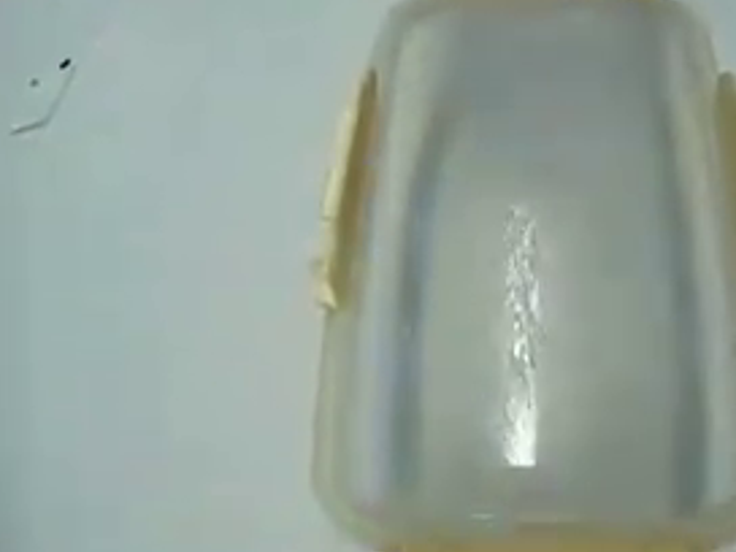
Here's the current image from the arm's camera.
Prompt: Quick check: how far is the point at [247, 507] from the round white desk at [98, 334]?
Response: I get 119 millimetres.

Prompt: In this picture, how far from the camera is the point at [217, 418]?
Response: Maybe 227 millimetres.

Prompt: Is the round white desk at [98, 334] at less than 500 millimetres from the camera? (yes/no)
Response: yes

Prompt: How far from the camera would you say the point at [106, 250] is?
Response: About 282 millimetres.

